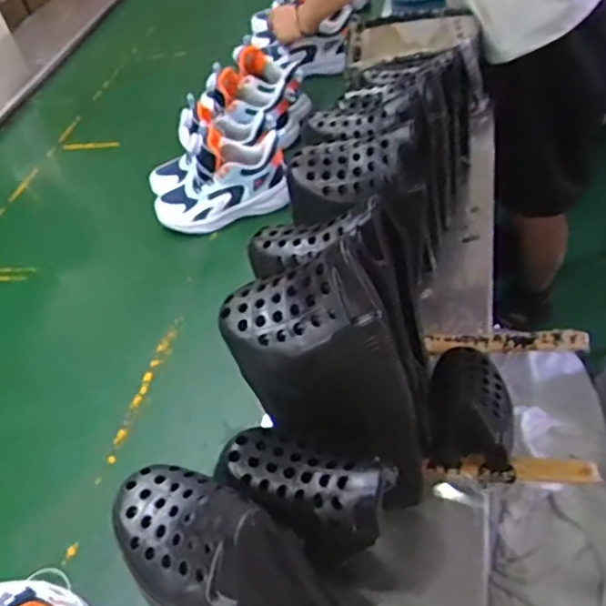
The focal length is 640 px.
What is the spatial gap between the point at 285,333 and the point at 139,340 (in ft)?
1.51

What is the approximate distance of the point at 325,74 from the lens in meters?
1.20

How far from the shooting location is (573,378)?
3.921 feet

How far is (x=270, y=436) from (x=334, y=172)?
277 millimetres

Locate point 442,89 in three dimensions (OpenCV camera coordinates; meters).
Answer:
(0.164, -0.250, 0.745)

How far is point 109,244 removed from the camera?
1.04 m

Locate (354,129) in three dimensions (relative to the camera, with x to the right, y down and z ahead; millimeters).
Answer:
(53, -180, 659)

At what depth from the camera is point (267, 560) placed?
0.37 metres

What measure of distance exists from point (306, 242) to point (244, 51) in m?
0.74

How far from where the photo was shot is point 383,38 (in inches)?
41.33

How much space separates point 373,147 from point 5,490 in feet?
1.88

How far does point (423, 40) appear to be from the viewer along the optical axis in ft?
3.68

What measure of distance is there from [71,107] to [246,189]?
72.4 centimetres

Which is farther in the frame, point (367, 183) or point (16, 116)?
point (16, 116)

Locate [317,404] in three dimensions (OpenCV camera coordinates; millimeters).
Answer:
(11, 79, 497)

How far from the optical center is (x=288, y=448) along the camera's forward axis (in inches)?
17.60

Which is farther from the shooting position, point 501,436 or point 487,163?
point 487,163

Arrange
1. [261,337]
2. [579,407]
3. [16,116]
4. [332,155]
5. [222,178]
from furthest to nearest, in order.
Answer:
[16,116] > [579,407] > [222,178] > [332,155] > [261,337]

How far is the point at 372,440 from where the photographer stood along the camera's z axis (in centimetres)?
51.9

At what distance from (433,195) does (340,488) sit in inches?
17.86

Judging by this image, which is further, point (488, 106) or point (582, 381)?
point (582, 381)

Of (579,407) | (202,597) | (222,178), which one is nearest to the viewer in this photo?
(202,597)

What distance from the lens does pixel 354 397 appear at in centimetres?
49.4
